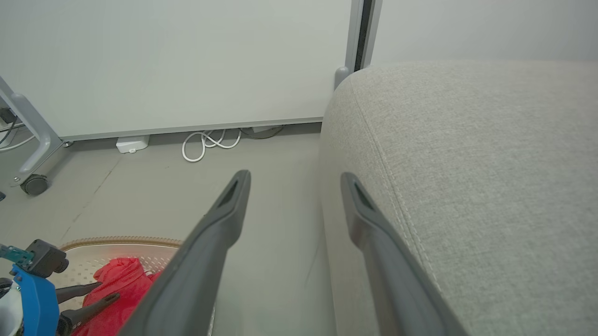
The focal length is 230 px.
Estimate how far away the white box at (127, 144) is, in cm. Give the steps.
True span ≈ 9.9 cm
Edges: (116, 146), (147, 143)
Span in pixels = √((147 − 116)² + (146 − 143)²) = 31 px
Depth = focal length × true span / span in pixels = 230 × 9.9 / 31 = 73.5 cm
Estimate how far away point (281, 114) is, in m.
0.732
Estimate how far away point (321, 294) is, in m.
0.442
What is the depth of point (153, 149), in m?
0.781
